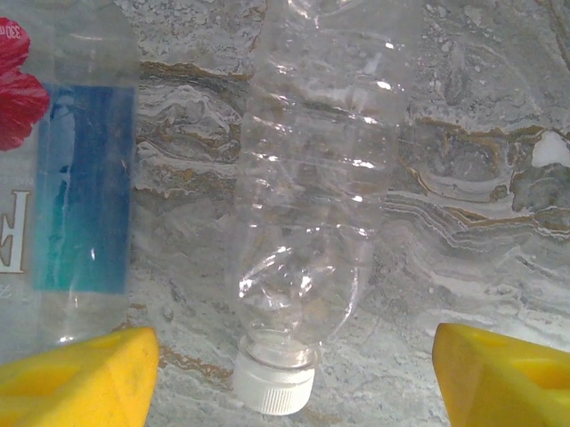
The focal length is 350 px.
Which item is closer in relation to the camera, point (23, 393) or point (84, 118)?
point (23, 393)

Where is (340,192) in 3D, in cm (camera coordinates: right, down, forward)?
(2.3, -1.0, 16.0)

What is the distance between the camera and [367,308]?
16.1 centimetres

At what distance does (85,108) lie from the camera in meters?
0.153

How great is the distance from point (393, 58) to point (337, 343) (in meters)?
0.135

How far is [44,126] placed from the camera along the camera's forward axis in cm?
15.2

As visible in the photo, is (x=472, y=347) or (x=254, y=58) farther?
(x=254, y=58)

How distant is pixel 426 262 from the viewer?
0.163 metres

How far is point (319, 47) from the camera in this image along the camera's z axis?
160mm

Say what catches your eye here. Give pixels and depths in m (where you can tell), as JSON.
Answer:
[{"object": "blue-labelled bottle", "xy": [80, 196], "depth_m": 0.153}, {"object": "clear bottle", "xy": [307, 205]}, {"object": "white cap", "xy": [274, 391]}, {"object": "table", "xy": [481, 178], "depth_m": 0.165}]

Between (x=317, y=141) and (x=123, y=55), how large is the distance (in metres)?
0.095

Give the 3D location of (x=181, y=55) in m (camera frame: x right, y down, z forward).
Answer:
(-0.049, -0.071, 0.156)

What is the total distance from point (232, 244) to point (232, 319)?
0.112 feet

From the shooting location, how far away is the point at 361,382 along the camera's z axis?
161 mm

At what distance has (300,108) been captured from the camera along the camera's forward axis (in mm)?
160

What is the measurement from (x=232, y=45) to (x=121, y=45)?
4.9cm

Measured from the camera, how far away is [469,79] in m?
0.165
